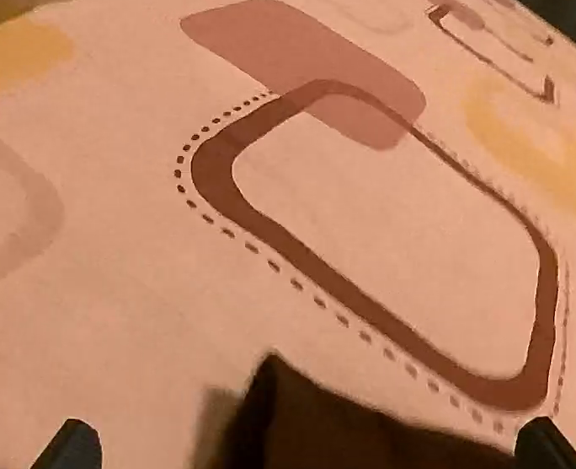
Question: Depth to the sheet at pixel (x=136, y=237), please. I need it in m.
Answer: ~0.218 m

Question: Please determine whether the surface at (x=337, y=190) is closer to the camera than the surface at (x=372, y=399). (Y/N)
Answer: N

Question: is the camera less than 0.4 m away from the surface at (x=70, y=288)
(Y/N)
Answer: Y

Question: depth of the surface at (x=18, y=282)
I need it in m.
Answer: ~0.178 m

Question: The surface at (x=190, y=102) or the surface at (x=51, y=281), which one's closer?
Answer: the surface at (x=51, y=281)

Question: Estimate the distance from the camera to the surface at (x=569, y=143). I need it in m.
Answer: ~0.561 m

